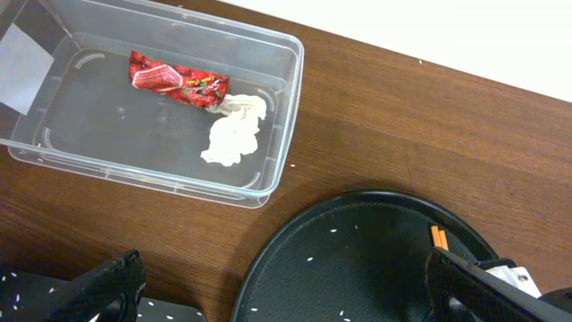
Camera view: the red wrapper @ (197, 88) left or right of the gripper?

left

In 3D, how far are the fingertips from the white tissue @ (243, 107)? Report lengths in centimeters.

30.0 cm

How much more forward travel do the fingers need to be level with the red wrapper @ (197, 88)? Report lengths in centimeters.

31.3 cm

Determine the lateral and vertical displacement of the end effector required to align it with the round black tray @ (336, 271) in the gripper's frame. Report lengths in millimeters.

right by 61 mm, then down by 207 mm

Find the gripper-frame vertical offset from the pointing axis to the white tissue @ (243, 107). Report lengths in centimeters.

down by 3.0 cm

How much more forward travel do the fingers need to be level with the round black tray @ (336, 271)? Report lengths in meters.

0.191 m

